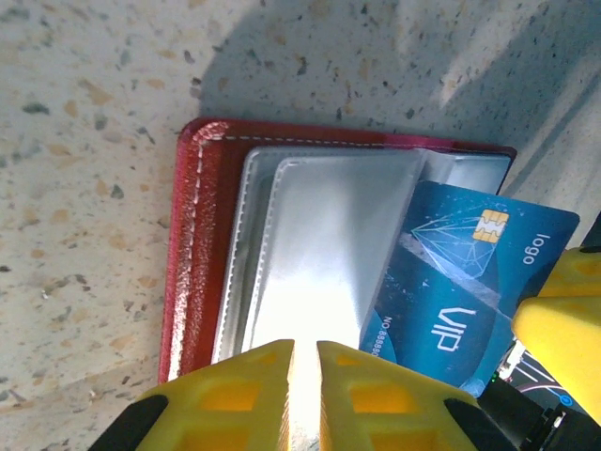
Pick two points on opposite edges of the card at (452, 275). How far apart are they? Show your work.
Actual span ≈ 4.8 cm
Opposite edges: (393, 251), (518, 302)
Span in pixels = √((518 - 393)² + (302 - 251)²) = 135 px
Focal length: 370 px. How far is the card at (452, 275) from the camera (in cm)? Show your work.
Distance = focal length · actual span / span in pixels = 370 · 4.8 / 135 = 13.2 cm
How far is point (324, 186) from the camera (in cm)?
8.7
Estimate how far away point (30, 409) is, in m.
0.070
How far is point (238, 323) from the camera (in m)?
0.089
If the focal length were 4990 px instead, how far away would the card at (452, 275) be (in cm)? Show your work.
Distance = focal length · actual span / span in pixels = 4990 · 4.8 / 135 = 177.4 cm
